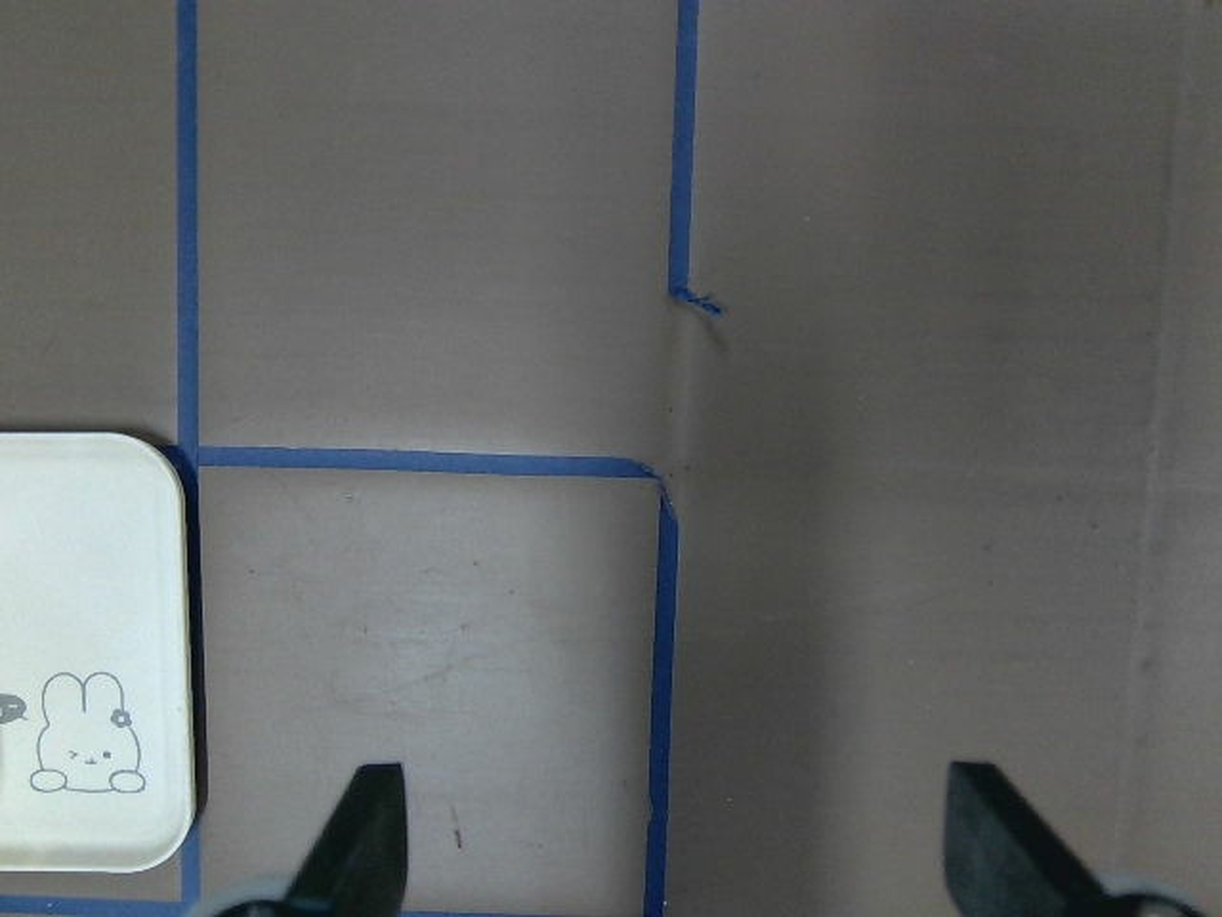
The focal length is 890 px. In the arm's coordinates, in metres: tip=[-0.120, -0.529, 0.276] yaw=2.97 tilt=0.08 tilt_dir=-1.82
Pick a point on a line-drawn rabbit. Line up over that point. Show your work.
Line-drawn rabbit: at (86, 740)
Going straight down, the gripper lands at: (642, 558)
Offset right in the image ≈ -0.284 m
Offset up in the image ≈ -0.088 m
Image right, in the arm's axes = (cos(yaw), sin(yaw)) = (cos(2.97), sin(2.97)) = (-0.985, 0.171)
Image up, in the arm's axes = (-sin(yaw), cos(yaw)) = (-0.171, -0.985)
Move = offset right × image right + offset up × image up = -0.284 × (-0.985, 0.171) + (-0.088) × (-0.171, -0.985) = (0.295, 0.038) m
Goal = tip + move = (-0.120, -0.529) + (0.295, 0.038) = (0.175, -0.491) m
Length of the move = √(0.295² + 0.038²) = 0.297 m
Lined up already (within 0.02 m)? 0.297 ≥ 0.02, so no
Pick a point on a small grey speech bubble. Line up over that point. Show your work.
Small grey speech bubble: at (10, 705)
Going straight down, the gripper lands at: (642, 558)
Offset right in the image ≈ -0.322 m
Offset up in the image ≈ -0.069 m
Image right, in the arm's axes = (cos(yaw), sin(yaw)) = (cos(2.97), sin(2.97)) = (-0.985, 0.171)
Image up, in the arm's axes = (-sin(yaw), cos(yaw)) = (-0.171, -0.985)
Move = offset right × image right + offset up × image up = -0.322 × (-0.985, 0.171) + (-0.069) × (-0.171, -0.985) = (0.329, 0.013) m
Goal = tip + move = (-0.120, -0.529) + (0.329, 0.013) = (0.209, -0.516) m
Length of the move = √(0.329² + 0.013²) = 0.329 m
Lined up already (within 0.02 m)? 0.329 ≥ 0.02, so no
